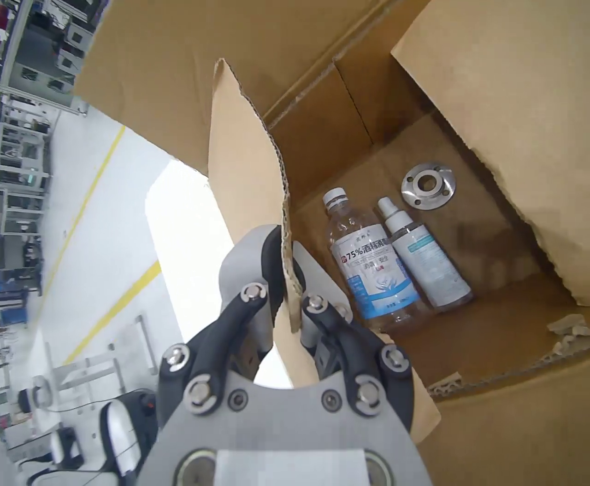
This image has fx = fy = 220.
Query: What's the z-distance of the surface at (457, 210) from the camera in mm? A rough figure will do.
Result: Close to 238 millimeters.
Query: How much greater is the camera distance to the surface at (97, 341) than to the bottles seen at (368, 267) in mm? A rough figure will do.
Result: That's about 2020 millimeters.
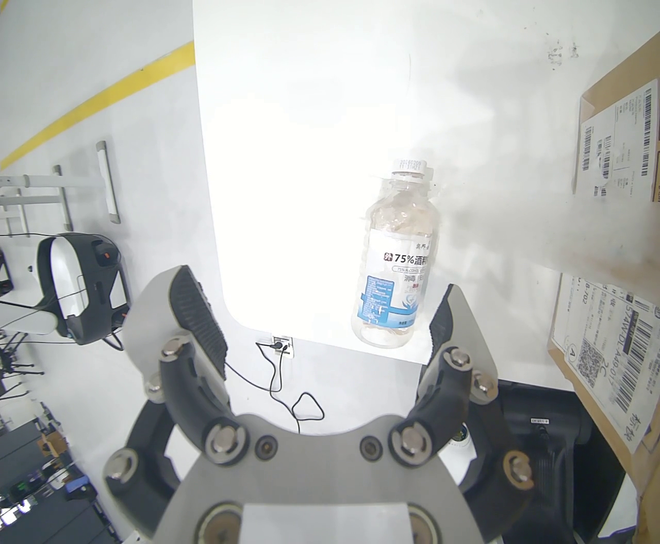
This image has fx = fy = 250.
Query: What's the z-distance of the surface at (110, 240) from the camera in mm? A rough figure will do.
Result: Close to 1509 millimeters.
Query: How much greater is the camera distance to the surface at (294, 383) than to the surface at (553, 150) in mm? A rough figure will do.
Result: That's about 975 millimeters.
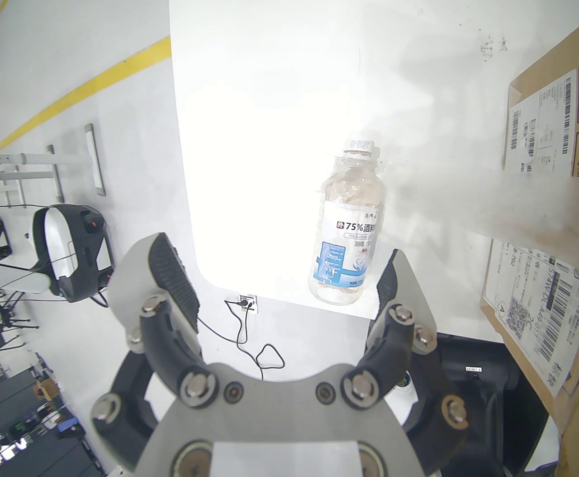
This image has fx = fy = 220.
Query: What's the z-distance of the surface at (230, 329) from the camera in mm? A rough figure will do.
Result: Close to 1246 millimeters.
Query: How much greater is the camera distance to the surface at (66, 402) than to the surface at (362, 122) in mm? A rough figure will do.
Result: That's about 3013 millimeters.
